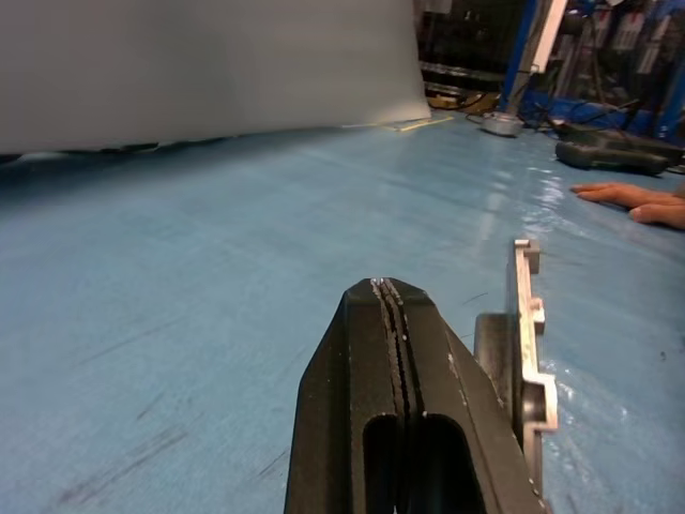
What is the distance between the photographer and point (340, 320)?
0.083m

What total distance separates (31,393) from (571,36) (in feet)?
4.193

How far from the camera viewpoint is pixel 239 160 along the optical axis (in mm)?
506

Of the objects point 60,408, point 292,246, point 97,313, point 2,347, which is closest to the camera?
point 60,408

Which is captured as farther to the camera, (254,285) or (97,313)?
(254,285)

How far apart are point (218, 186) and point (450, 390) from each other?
0.397 meters

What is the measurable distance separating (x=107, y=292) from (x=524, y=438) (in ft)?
0.806

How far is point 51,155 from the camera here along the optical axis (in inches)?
17.07

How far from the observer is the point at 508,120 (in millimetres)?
925

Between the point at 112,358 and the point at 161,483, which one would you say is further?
the point at 112,358

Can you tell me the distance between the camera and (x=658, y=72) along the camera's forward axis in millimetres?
983

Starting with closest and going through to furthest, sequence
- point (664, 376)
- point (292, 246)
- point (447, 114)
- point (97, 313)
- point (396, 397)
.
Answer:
1. point (396, 397)
2. point (97, 313)
3. point (664, 376)
4. point (292, 246)
5. point (447, 114)

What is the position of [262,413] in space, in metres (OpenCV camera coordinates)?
(-0.036, 0.069, 0.189)

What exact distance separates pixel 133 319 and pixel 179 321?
2.5cm

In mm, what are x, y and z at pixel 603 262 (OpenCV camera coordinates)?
(250, 3, 399)

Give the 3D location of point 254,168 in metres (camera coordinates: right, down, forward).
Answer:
(-0.102, -0.106, 0.487)

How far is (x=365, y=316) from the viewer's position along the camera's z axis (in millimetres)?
79

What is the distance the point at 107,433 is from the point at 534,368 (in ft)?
0.545

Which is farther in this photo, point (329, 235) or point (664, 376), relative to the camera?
point (329, 235)

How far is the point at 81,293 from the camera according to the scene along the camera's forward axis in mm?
245

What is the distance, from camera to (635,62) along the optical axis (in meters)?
1.008

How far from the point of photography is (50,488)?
5.79 inches

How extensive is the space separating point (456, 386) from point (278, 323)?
0.190 m
